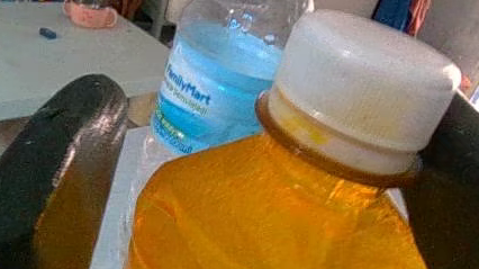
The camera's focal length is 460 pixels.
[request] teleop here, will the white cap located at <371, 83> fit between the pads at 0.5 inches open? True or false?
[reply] false
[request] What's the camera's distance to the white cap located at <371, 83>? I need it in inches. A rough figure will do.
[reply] 3 inches
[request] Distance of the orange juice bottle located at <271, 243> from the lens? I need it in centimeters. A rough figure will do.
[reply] 8 centimeters
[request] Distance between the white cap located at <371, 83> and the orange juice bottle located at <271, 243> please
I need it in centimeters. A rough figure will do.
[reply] 3 centimeters
